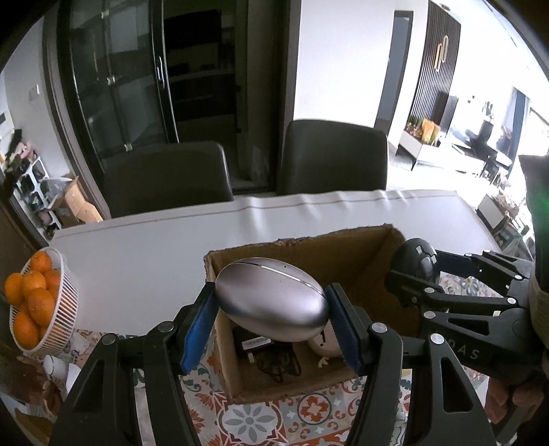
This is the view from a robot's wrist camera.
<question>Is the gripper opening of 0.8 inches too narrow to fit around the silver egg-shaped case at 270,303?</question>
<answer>yes</answer>
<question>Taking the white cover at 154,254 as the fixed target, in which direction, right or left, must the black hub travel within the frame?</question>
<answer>left</answer>
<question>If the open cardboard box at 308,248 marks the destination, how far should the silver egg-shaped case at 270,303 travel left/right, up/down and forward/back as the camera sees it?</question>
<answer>1.7 inches to the right, 0.6 inches up, 5.8 inches forward</answer>
